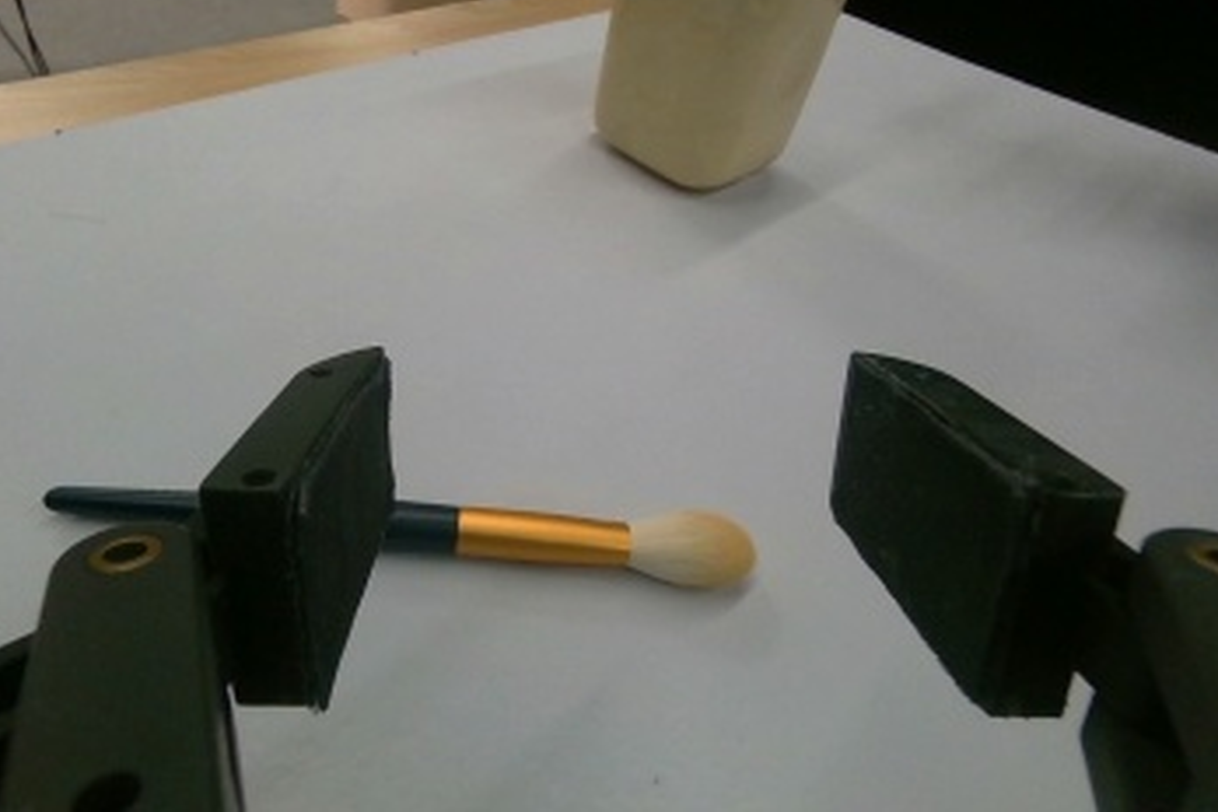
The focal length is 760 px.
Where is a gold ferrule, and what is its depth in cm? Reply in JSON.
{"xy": [516, 537], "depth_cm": 19.9}
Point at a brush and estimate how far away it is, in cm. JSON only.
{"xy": [684, 547], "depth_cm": 20.0}
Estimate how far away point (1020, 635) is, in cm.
7.2
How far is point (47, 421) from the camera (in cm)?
21.3
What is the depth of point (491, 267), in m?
0.298
